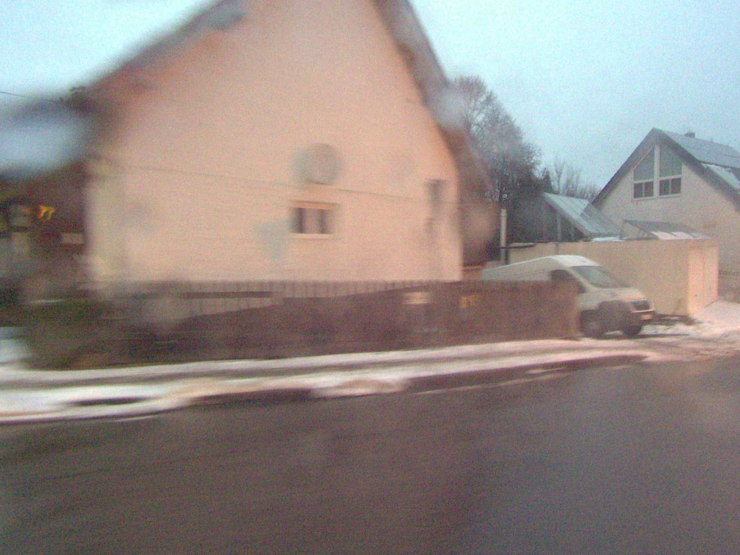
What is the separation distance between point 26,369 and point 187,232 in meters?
2.94

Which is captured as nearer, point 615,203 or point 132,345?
point 132,345

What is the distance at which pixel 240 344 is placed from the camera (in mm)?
7606

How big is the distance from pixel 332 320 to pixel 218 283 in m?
1.91

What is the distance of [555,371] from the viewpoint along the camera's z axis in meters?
7.59

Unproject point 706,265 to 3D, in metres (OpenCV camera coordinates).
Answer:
(12.78, -0.41, 17.61)

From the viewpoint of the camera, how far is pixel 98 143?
7.77 metres

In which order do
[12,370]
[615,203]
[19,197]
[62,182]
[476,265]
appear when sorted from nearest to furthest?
1. [12,370]
2. [62,182]
3. [19,197]
4. [476,265]
5. [615,203]

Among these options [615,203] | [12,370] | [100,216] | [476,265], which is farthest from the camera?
[615,203]

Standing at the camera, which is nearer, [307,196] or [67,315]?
[67,315]

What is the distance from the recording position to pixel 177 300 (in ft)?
25.9

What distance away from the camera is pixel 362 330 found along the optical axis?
26.8 feet

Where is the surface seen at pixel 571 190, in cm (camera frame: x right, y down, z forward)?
(1019, -423, 2364)

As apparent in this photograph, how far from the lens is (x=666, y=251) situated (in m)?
14.7

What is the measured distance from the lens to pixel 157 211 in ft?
25.2

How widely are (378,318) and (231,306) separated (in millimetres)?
2476

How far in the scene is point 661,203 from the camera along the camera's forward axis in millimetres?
31987

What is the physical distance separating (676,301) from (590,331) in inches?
244

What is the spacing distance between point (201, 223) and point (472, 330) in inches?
211

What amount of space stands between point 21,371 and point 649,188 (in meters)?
36.5

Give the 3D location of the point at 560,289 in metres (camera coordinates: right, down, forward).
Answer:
(4.17, 0.26, 10.24)

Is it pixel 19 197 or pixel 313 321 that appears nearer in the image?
pixel 313 321

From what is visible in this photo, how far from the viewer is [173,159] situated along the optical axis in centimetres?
784
